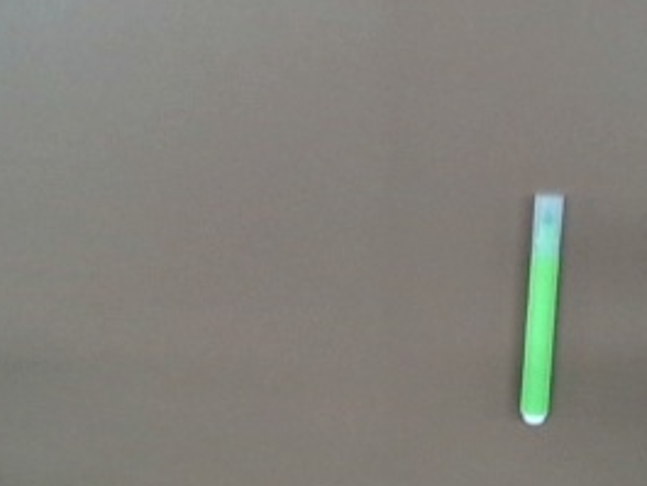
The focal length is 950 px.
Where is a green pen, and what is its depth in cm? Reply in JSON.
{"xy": [545, 203], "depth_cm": 52.7}
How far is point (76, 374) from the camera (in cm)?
56.1
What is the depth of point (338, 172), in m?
0.531
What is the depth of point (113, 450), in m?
0.570
